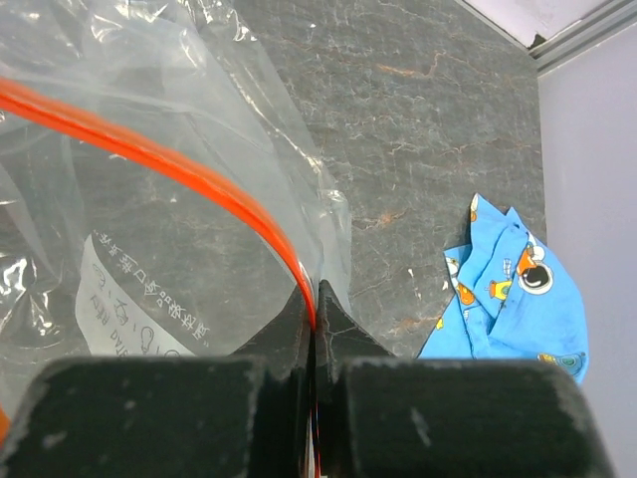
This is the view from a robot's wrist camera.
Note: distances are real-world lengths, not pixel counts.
What's the distance between the spot at pixel column 123, row 28 and the spot at pixel column 487, row 201? Answer: 39.5 cm
the depth at the spot at pixel column 123, row 28? Answer: 27.6 cm
Please estimate how far the spot at pixel column 576, row 354 lies from the spot at pixel column 41, row 138. Answer: 49.9 cm
distance from camera to the spot at pixel column 392, row 260? Answer: 36.7 cm
Depth reading at the spot at pixel column 487, row 201? Answer: 45.2 cm
Can you tell if the spot at pixel column 576, row 354 is more than 80 cm away from the camera? Yes or no? Answer: no
Tell me the distance from the viewpoint to the spot at pixel column 26, row 142. Answer: 23.4 cm
Which is closer to where the photo was taken from, the spot at pixel column 41, row 138 or the spot at pixel column 563, row 50? Answer: the spot at pixel column 41, row 138
